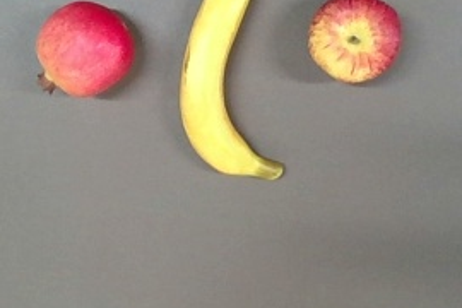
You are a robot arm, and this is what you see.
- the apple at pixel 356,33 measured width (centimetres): 7.2
